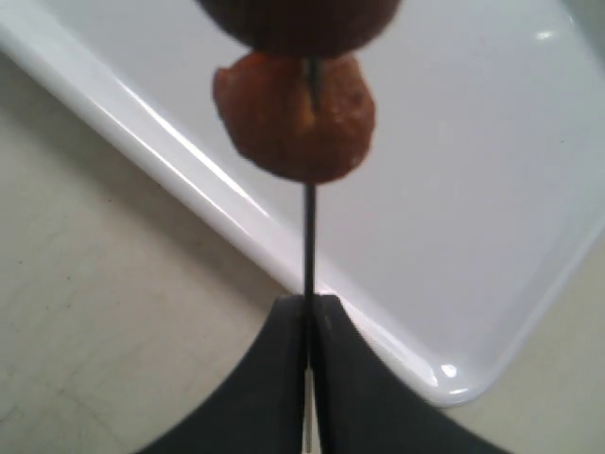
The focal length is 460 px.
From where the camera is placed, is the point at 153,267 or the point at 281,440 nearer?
the point at 281,440

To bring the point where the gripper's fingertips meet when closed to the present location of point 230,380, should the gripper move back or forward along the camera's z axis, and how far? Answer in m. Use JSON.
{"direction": "back", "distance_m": 0.041}

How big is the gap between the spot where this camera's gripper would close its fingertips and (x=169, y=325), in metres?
0.067

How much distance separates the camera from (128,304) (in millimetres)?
160

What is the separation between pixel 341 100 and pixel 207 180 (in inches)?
3.24

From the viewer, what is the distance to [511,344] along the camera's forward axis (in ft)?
0.698

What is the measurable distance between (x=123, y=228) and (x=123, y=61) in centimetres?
5.4

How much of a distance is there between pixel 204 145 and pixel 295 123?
82 mm

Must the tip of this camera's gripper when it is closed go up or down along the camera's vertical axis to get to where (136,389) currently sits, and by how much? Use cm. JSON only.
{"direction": "down", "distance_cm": 3.2}

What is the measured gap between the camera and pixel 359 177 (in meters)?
0.182

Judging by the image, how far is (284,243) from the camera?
0.172 m

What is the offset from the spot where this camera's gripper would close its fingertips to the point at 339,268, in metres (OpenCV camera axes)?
(0.014, -0.007, 0.064)

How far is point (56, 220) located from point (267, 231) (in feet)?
0.225

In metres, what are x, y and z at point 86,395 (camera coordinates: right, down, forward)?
(-0.072, 0.064, 0.158)

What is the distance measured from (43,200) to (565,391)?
0.251 metres

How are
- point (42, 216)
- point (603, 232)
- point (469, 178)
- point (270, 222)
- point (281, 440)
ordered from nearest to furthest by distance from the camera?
1. point (281, 440)
2. point (42, 216)
3. point (270, 222)
4. point (469, 178)
5. point (603, 232)

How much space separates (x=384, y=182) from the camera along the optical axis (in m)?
0.186

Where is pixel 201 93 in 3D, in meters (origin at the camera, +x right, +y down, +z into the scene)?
(-0.034, -0.039, 0.160)

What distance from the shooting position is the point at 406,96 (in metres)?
0.186

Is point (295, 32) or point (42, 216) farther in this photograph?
point (42, 216)

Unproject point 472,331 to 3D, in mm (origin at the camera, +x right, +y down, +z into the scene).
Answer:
(76, 56, 209)

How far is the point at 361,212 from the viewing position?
184 mm

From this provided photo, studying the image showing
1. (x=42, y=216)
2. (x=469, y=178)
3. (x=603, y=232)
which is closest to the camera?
(x=42, y=216)

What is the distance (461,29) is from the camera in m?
0.191

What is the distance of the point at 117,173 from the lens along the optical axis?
6.08 inches
